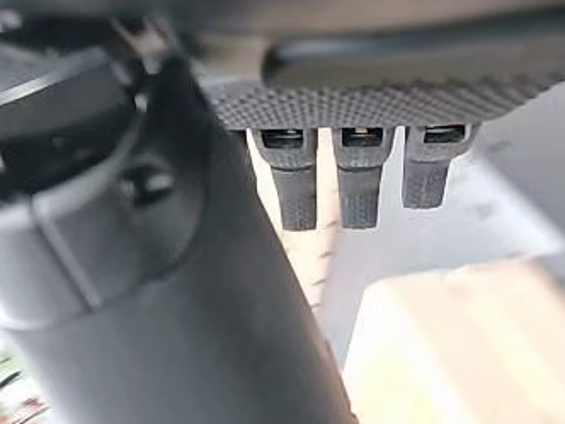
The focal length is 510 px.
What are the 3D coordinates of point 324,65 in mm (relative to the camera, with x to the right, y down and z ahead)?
(5, -17, 64)

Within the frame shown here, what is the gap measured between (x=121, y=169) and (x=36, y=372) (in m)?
0.028

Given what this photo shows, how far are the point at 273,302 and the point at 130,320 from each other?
18 mm

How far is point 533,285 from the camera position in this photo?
1.246ft

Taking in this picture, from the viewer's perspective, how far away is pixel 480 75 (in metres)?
0.066

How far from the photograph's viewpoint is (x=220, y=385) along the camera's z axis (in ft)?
0.202

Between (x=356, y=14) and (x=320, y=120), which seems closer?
(x=356, y=14)

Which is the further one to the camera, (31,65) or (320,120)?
(320,120)

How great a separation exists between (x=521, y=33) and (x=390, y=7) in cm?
1.5

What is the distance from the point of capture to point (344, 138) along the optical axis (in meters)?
0.133

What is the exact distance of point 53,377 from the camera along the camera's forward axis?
0.198 ft

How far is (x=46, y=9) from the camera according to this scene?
2.08 inches

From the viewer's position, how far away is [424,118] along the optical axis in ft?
0.286

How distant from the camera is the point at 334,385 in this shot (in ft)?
0.253

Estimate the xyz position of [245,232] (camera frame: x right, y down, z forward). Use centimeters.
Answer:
(-0.5, 0.3, 6.4)

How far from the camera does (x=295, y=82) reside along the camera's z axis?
0.069 m

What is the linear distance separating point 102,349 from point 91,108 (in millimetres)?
26

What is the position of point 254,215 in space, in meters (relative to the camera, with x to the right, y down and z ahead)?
(-0.004, 0.000, 0.065)

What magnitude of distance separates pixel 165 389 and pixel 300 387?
0.019m

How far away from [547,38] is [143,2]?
41mm
